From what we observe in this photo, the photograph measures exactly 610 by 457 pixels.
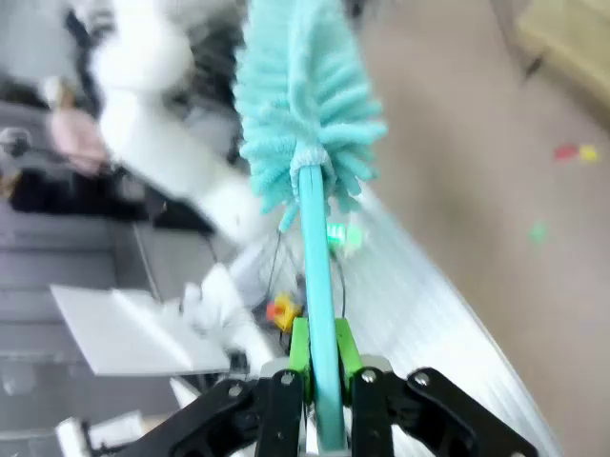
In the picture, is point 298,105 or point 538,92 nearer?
point 298,105

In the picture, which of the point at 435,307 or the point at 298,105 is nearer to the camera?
the point at 298,105

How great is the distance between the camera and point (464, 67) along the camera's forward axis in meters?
0.57

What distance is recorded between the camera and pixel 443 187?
0.60 m

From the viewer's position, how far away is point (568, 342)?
414mm

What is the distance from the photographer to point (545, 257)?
18.04 inches

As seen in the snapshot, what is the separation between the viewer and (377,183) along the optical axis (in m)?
0.71

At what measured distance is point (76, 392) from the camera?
2.10 metres

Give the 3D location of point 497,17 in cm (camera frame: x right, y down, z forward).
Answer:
(40.2, -43.8, 50.5)

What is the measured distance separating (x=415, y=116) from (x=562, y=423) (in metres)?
0.65

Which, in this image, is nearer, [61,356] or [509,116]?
[509,116]

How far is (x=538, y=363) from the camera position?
44.9 centimetres

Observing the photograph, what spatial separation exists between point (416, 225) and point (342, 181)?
1.754ft

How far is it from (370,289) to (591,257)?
1.759ft

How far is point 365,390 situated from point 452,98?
65.3 cm

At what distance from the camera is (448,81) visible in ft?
1.95

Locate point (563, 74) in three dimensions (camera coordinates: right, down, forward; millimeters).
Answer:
(468, -284, 422)

